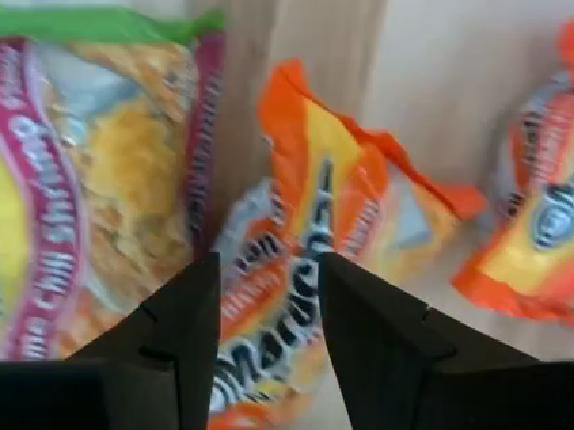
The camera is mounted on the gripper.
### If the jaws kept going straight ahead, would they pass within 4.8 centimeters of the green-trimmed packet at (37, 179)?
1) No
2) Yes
1

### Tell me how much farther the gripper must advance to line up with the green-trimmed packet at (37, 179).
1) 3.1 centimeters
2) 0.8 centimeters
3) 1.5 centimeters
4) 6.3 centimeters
1

